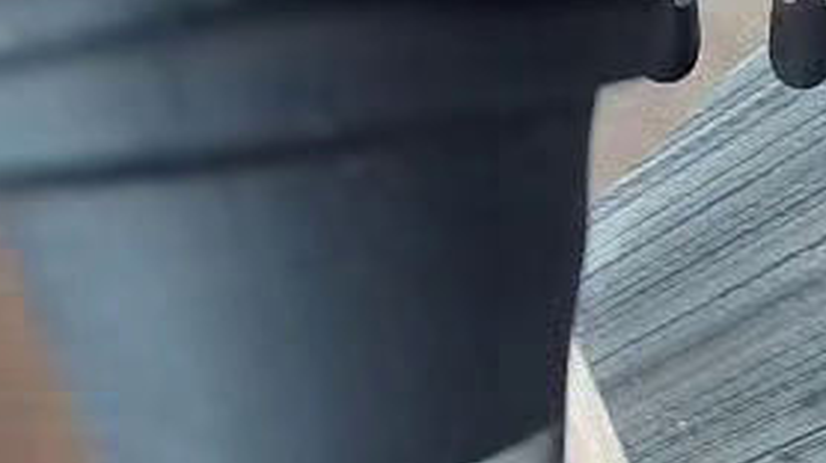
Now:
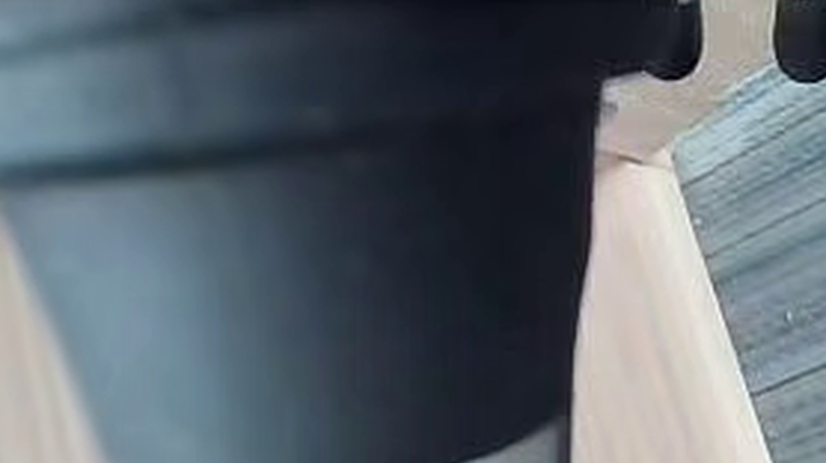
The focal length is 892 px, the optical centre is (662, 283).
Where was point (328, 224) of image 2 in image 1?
on the gripper
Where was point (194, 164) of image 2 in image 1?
on the gripper
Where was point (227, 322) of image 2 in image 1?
on the gripper
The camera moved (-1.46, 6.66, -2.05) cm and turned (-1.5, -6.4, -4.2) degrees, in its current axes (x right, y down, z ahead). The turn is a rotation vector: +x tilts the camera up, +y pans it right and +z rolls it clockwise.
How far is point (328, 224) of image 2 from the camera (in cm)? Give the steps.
In image 1: it moves with the camera, so can't triangulate
Depth ~ 5.0 cm
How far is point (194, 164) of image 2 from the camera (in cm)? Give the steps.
In image 1: it moves with the camera, so can't triangulate
Depth ~ 4.8 cm
